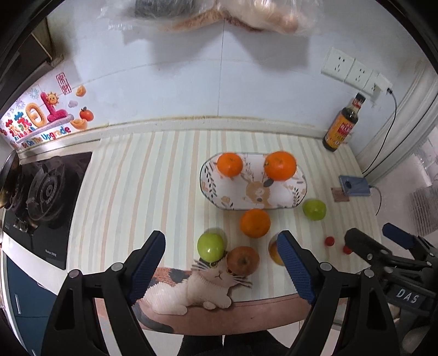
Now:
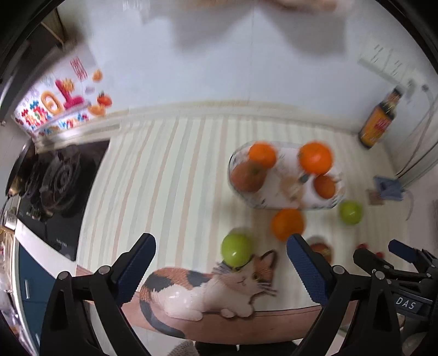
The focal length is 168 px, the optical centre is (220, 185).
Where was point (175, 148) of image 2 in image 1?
[152, 160]
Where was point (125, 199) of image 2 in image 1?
[109, 208]
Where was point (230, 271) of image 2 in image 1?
[207, 266]
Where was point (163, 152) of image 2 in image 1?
[142, 164]
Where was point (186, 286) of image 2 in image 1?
[170, 283]
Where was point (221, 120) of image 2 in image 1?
[193, 133]
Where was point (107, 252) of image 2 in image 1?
[95, 258]
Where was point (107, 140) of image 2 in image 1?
[89, 152]
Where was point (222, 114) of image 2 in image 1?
[193, 128]
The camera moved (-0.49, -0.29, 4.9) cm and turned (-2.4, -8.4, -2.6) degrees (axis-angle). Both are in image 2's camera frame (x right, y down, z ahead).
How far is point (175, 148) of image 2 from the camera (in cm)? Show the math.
Match in image 1: (152, 160)
Lens distortion: small
With the camera's turn undone = (152, 160) rotated by (2.4, 8.4, 2.6) degrees = (180, 152)
Disparity in x = 180 - 175 = 5 px, too small to triangulate
Estimated depth ~ 42.1 cm
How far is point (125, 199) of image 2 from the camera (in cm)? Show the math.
Match in image 1: (109, 208)
Lens distortion: too large to triangulate
Estimated depth ~ 36.8 cm
